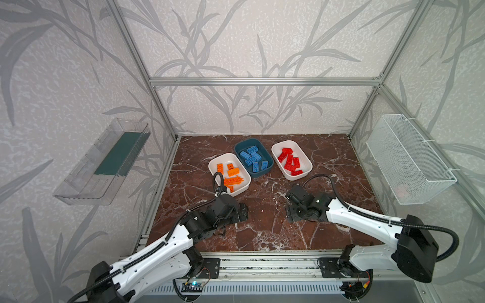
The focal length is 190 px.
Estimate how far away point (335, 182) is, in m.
1.010
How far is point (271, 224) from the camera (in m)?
0.867
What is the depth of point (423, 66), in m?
0.747
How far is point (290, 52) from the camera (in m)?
0.877
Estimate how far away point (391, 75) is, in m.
0.917
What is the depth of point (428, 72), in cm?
73.5
